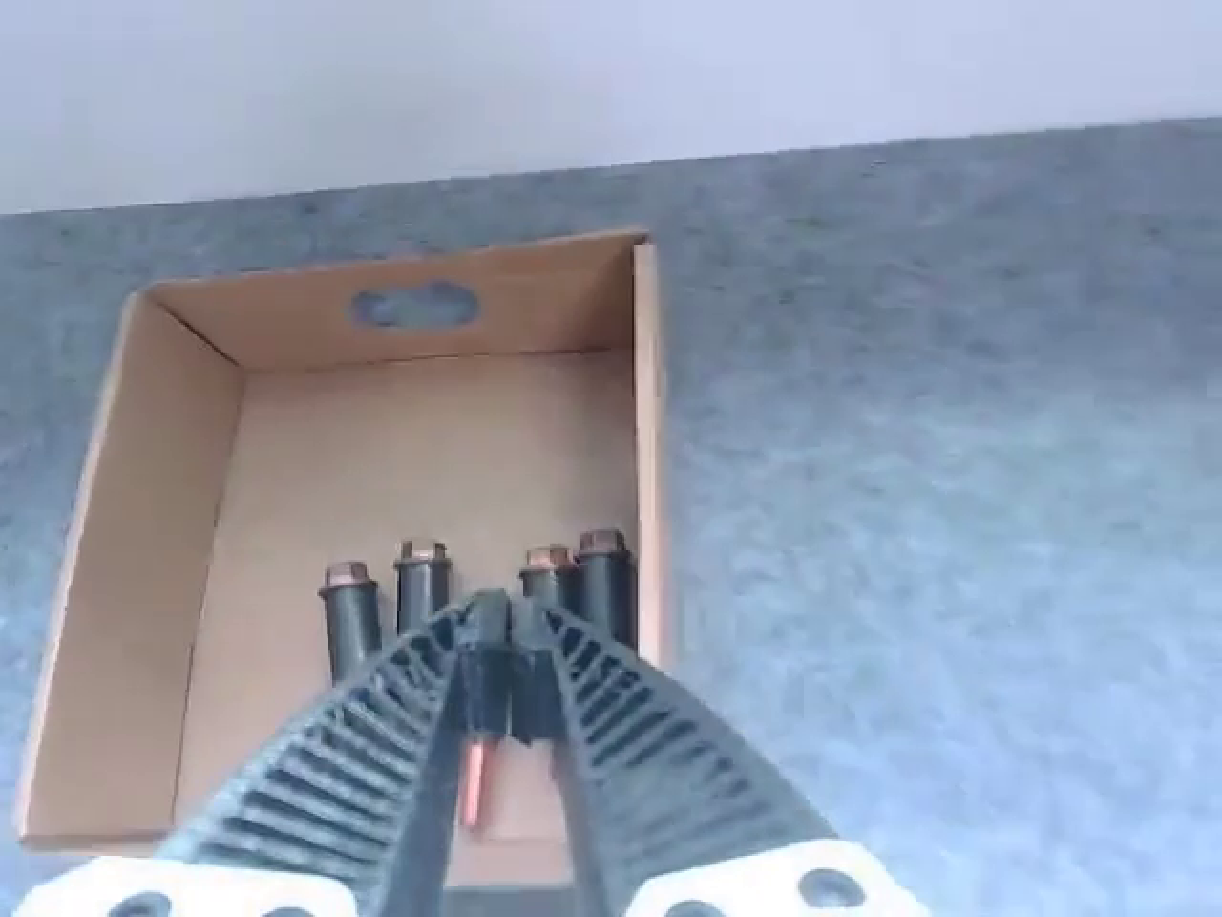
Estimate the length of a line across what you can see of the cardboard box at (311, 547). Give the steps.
Physical size ≈ 19.2 cm
Opposite edges: (63, 575), (663, 509)
Apparent size = √((663 - 63)² + (575 - 509)²) = 604 px
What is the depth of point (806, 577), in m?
0.30
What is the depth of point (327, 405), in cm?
36.4
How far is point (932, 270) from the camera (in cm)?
33.5
